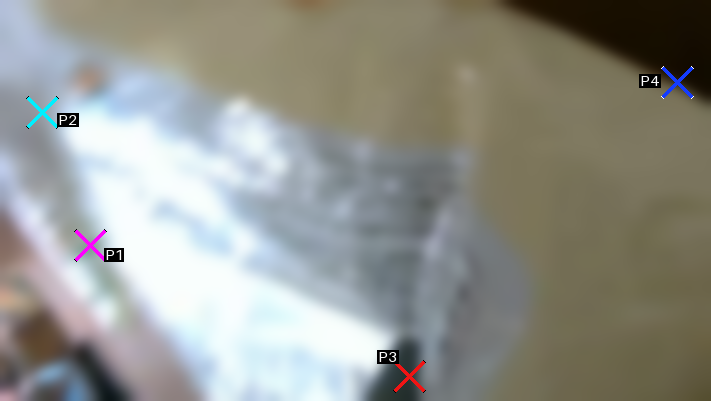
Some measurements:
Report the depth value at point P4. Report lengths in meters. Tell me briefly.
That's 0.073 meters.

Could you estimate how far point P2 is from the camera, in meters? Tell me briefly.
Roughly 0.223 meters.

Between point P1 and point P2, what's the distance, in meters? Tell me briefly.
My estimate is 0.050 meters.

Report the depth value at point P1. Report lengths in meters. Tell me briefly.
0.226 meters or so.

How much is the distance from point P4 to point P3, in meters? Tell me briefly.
My estimate is 0.053 meters.

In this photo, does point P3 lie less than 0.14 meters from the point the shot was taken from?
Yes

